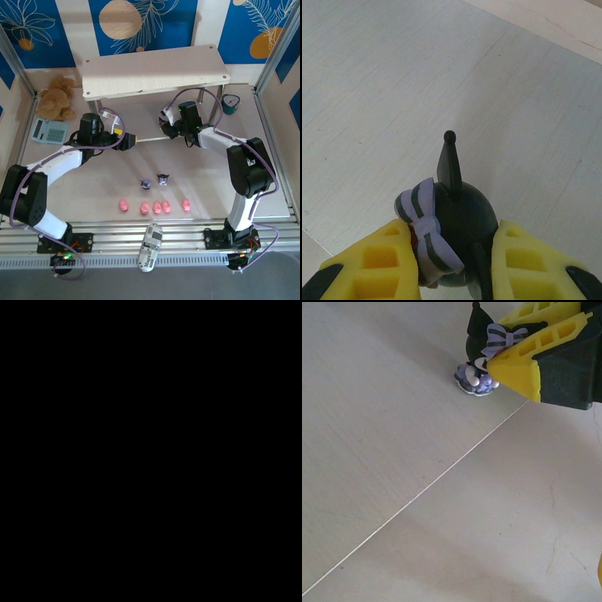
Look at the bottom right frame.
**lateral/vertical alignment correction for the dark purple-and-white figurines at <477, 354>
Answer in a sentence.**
The lateral and vertical move bringing the gripper in line with the dark purple-and-white figurines at <477, 354> is 2.1 cm to the right and 2.7 cm up.

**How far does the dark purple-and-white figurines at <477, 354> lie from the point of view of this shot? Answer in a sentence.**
The depth of the dark purple-and-white figurines at <477, 354> is 21.9 cm.

